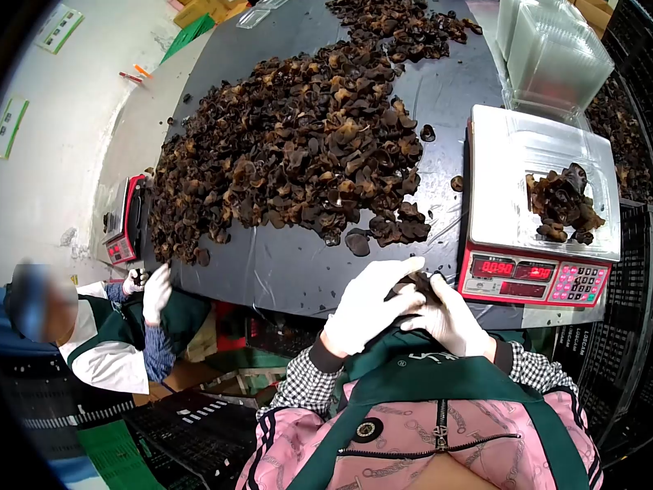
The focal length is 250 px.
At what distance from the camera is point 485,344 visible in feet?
0.916

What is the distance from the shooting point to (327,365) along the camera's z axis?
1.056ft

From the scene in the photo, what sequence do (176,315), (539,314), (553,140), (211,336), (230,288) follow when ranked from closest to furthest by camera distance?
(553,140), (539,314), (230,288), (176,315), (211,336)

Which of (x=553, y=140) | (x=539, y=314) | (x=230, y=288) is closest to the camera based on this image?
(x=553, y=140)

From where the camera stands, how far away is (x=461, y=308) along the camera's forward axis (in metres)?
0.297

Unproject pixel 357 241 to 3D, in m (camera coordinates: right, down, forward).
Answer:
(0.054, -0.005, 0.434)

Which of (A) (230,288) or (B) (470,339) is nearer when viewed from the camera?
(B) (470,339)

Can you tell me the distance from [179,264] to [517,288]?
809 mm

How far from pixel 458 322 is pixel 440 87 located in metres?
0.471

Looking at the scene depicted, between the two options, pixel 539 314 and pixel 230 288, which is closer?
pixel 539 314

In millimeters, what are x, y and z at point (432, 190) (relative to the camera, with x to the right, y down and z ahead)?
(189, -99, 416)

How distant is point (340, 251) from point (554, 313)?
1.438 ft

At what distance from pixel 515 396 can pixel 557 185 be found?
0.270 metres

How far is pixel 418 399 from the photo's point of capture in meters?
0.211

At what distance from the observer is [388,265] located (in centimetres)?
32.9

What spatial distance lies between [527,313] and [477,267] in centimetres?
16.3

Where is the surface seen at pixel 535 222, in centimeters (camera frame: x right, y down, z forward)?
(28.6, -3.1, 25.5)

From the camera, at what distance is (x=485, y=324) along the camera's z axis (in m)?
0.357

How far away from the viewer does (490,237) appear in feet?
0.932

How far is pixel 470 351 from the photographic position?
28.1 cm

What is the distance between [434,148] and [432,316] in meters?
0.309

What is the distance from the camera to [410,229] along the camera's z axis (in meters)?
0.400
